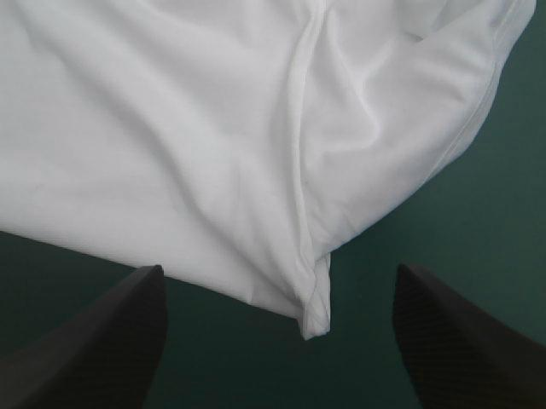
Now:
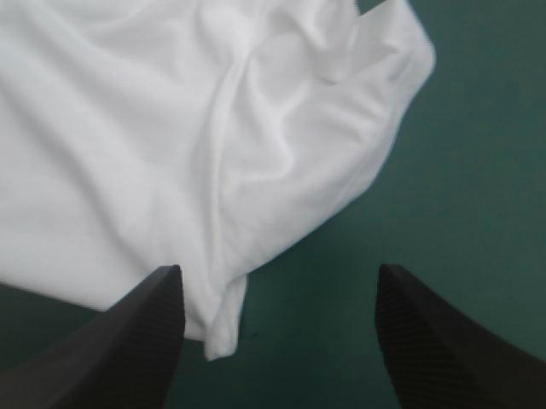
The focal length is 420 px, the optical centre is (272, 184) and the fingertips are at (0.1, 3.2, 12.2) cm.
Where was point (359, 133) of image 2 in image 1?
[459, 91]
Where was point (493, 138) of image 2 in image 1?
out of view
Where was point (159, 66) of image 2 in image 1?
[230, 28]
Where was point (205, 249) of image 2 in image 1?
[290, 224]
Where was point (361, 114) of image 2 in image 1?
[460, 68]
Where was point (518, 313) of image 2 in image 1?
out of view
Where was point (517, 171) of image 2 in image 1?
out of view
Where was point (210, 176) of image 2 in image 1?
[291, 146]
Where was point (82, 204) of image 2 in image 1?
[161, 177]
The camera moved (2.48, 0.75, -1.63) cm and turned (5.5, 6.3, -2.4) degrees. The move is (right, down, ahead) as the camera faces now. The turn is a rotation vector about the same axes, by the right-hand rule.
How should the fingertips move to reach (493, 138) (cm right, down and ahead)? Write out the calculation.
In image 1: out of view, so can't triangulate
Depth by eye ≈ 27.9 cm
Right of the camera ≈ 14.5 cm
Down from the camera ≈ -3.0 cm
Offset = (right, down, depth) - fingertips = (14.5, -3.0, 27.9) - (0.1, 3.2, 12.2) = (14.4, -6.2, 15.7) cm
Between the fingers? no
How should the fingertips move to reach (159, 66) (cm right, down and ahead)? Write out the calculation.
In image 1: (230, 28)
Lens distortion: small
With the camera's turn undone = (230, 28) rotated by (-5.5, -6.3, 2.4) degrees = (190, 68)
Disparity in x = 190 - 159 = 31 px
Pixels from centre = 190 - 272 = -82 px
Depth = (focal length · move right - pixels from centre · move ahead) / disparity = (420 · 2.48 - (-82) · (-1.63)) / 31 = (1041.6 - 133.66) / 31 = 907.94 / 31 = 29.3 cm
Right of the camera ≈ -7.7 cm
Down from the camera ≈ -8.2 cm
Offset = (right, down, depth) - fingertips = (-7.7, -8.2, 29.3) - (0.1, 3.2, 12.2) = (-7.8, -11.4, 17.1) cm
Between the fingers? no
